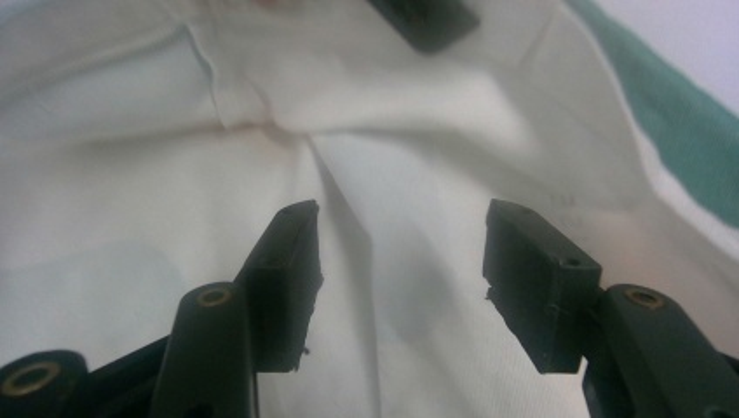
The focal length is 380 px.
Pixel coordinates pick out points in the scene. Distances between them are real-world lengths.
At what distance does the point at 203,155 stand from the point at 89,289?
7.7 cm

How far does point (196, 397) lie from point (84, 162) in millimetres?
175

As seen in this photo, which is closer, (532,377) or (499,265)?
(499,265)

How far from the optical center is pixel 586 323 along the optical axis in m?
0.069

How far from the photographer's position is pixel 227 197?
17.9 cm

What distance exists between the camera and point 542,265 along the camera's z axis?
7.2cm

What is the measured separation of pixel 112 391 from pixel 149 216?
13.4 cm

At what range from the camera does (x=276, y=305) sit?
0.234ft

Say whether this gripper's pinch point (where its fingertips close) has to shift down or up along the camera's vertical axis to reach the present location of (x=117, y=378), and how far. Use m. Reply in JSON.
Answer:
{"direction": "down", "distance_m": 0.020}

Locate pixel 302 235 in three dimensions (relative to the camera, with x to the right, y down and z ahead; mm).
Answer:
(-15, 6, 83)

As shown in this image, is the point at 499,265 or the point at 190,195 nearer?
the point at 499,265

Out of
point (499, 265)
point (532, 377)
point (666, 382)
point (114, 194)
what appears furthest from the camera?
point (114, 194)

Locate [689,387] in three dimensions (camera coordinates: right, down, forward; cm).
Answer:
(4.2, 2.3, 4.9)

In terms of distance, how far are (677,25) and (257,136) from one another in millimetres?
270

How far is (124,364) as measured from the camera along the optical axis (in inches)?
2.37

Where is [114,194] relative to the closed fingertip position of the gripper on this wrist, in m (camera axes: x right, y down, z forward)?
(-0.128, -0.013, 0.063)

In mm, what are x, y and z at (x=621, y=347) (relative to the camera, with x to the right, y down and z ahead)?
(39, 21, 58)

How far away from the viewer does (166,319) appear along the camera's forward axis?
0.527 ft

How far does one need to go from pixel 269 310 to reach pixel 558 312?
0.054 m

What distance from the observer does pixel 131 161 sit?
7.07 inches

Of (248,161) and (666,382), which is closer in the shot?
(666,382)

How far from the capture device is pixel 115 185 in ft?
0.579

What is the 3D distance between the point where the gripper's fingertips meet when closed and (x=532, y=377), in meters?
0.078

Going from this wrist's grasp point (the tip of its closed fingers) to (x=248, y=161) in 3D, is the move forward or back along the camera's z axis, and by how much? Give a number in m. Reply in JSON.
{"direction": "forward", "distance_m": 0.071}

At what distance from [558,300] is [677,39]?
260 mm

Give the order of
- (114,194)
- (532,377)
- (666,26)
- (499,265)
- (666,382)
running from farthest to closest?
(666,26), (114,194), (532,377), (499,265), (666,382)

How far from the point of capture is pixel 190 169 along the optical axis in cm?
18.2
